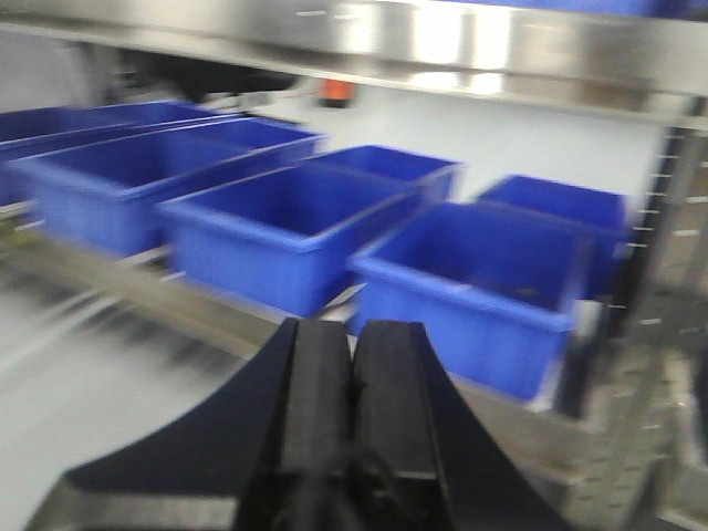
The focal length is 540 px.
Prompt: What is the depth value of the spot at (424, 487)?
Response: around 0.074 m

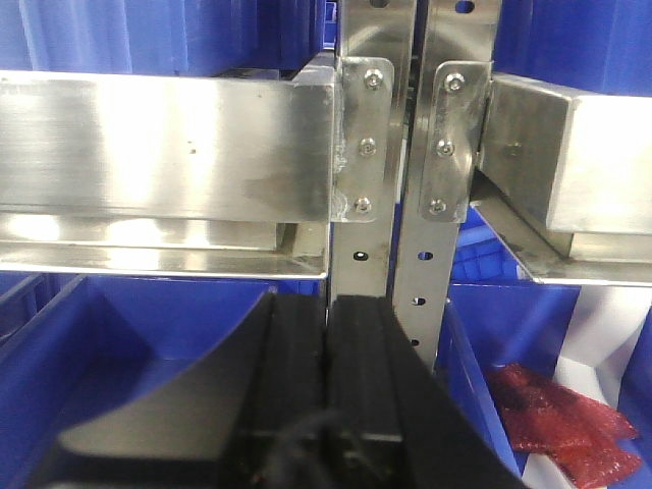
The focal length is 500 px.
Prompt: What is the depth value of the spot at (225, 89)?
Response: around 0.225 m

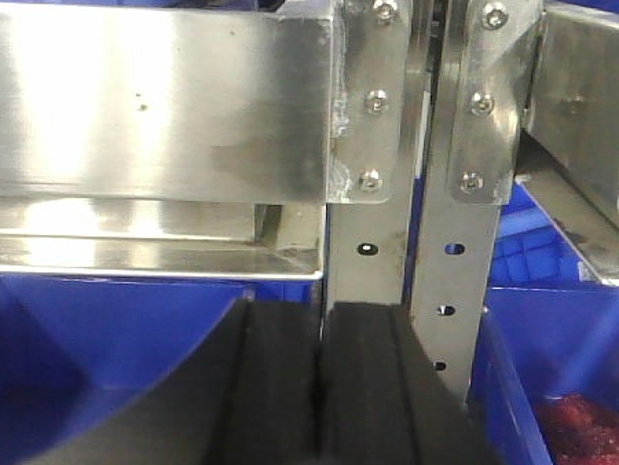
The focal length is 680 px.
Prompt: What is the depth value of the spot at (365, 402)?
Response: around 0.087 m

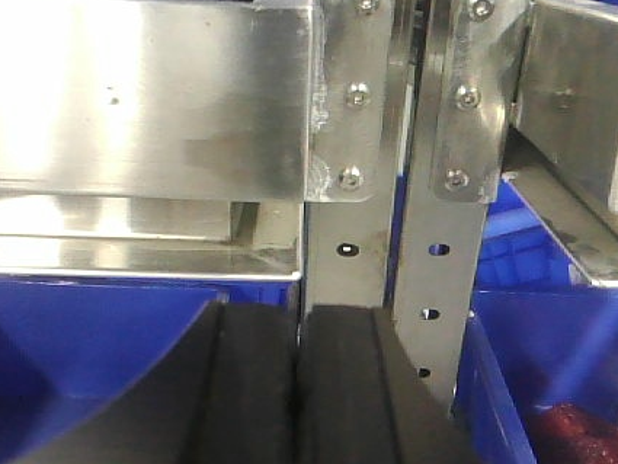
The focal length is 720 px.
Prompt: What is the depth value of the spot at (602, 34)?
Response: around 0.268 m

